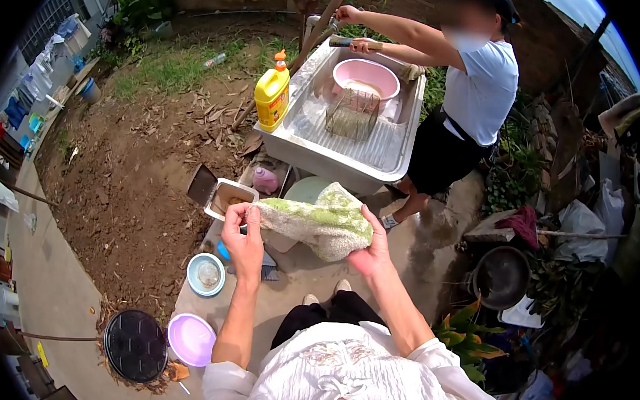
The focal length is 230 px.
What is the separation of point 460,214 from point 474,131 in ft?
4.034

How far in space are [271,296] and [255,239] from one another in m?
1.202

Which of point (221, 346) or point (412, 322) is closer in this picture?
point (221, 346)

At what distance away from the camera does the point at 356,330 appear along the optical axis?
1.284ft

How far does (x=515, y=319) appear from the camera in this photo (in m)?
0.948

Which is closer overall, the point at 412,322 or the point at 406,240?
the point at 412,322

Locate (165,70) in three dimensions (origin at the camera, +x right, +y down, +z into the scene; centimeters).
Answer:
(-190.8, -163.0, 197.6)

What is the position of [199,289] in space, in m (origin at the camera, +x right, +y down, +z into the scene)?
(-0.764, 0.555, 1.210)

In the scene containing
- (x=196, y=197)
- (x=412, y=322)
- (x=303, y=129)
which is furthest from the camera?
(x=196, y=197)

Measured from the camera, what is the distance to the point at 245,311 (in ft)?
1.055

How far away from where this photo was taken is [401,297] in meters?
0.351

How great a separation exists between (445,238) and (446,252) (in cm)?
11.7

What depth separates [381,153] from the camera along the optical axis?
2.722 feet

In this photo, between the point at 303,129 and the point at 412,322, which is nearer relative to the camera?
the point at 412,322

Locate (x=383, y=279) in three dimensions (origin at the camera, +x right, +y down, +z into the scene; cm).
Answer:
(10.9, 13.5, 36.0)

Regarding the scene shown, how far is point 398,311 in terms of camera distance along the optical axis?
346 millimetres

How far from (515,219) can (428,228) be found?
0.690 metres

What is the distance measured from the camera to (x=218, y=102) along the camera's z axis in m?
1.893

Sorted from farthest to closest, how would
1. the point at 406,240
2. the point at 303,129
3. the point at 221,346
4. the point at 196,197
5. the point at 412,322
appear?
1. the point at 406,240
2. the point at 196,197
3. the point at 303,129
4. the point at 412,322
5. the point at 221,346

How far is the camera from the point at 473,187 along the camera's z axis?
1739mm

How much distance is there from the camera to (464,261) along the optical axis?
1.500m

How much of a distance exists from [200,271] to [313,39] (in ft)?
4.758

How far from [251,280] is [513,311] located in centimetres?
173.2
